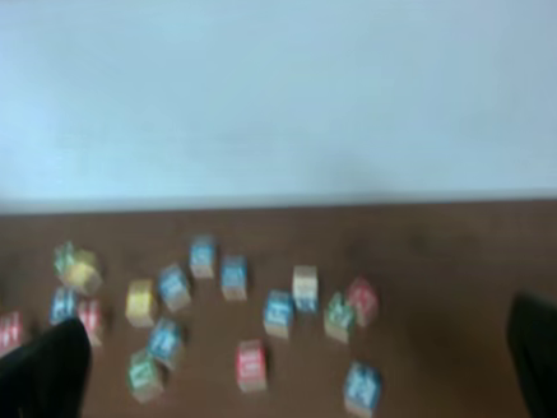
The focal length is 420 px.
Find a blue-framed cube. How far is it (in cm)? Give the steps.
Location: (362, 381)
Edge pixels: (345, 384), (379, 395)
Span in the image = √((379 - 345)² + (395 - 384)²) = 36 px
Real span ≈ 3.5 cm
Depth = focal length · real span / span in the image = 420 · 3.5 / 36 = 40.8 cm
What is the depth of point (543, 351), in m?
0.08
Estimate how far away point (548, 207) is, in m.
0.63
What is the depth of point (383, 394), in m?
0.45
